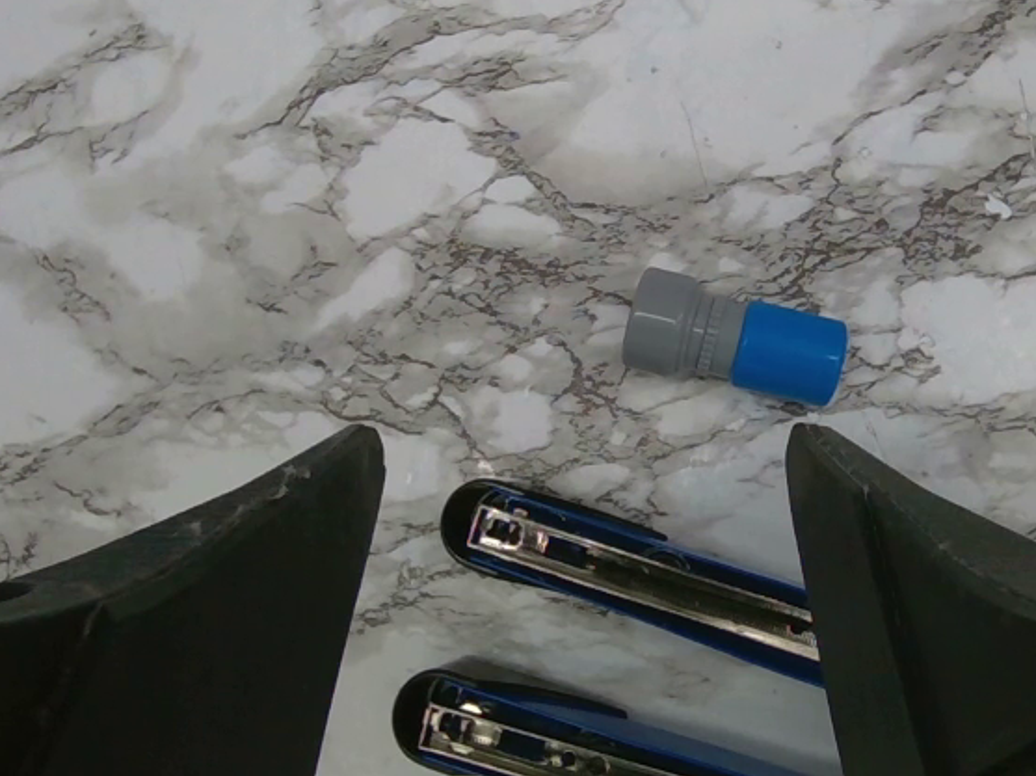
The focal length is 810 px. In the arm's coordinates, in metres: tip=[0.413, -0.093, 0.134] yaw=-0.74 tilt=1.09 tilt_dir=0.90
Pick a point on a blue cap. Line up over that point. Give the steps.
Blue cap: pixel (791, 354)
Spot straight below the gripper: (648, 475)
Error right in the picture ≈ 0.045 m
Error up in the picture ≈ 0.035 m
Picture right, in the arm's axes = (cos(yaw), sin(yaw)) = (cos(-0.74), sin(-0.74)) = (0.738, -0.674)
Picture up, in the arm's axes = (-sin(yaw), cos(yaw)) = (0.674, 0.738)
Move = error right × picture right + error up × picture up = 0.045 × (0.738, -0.674) + 0.035 × (0.674, 0.738) = (0.057, -0.004) m
Target = tip + move = (0.413, -0.093) + (0.057, -0.004) = (0.470, -0.097) m
Distance to move = √(0.057² + (-0.004)²) = 0.057 m
Lined up before the move (within 0.02 m)? 0.057 ≥ 0.02, so no
